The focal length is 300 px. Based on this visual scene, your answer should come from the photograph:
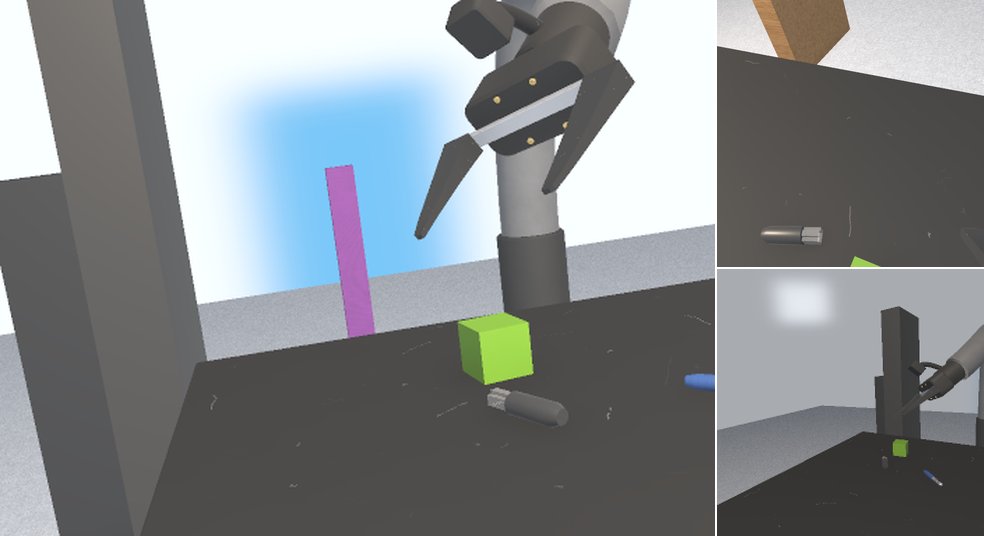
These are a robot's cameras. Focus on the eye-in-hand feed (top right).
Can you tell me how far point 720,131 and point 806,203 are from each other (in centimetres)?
17.0

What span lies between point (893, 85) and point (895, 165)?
114 mm

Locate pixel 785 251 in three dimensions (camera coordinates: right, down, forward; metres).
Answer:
(-0.054, 0.098, 0.245)

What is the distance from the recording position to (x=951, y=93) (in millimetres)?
325

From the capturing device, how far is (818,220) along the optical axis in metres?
0.259

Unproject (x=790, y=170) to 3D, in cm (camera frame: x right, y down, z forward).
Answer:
(-6.2, 3.7, 30.2)

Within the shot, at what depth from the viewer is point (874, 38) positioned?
185.1 centimetres

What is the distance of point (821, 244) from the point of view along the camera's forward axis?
0.243 meters

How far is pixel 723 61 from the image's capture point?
489mm

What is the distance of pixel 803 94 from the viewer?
380mm

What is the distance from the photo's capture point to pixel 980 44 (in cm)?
158.6

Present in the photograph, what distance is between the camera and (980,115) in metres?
0.298

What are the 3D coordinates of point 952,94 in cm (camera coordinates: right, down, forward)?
(10.6, -4.1, 32.4)

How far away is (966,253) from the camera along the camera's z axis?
0.219 metres
